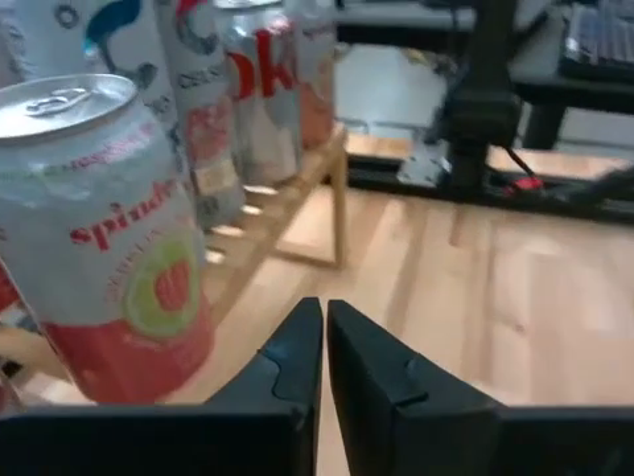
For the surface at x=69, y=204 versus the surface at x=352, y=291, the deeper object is the surface at x=352, y=291.
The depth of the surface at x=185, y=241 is 17.1 cm.
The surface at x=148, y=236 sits 15.1 cm from the camera.
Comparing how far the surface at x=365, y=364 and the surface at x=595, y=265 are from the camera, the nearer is the surface at x=365, y=364.
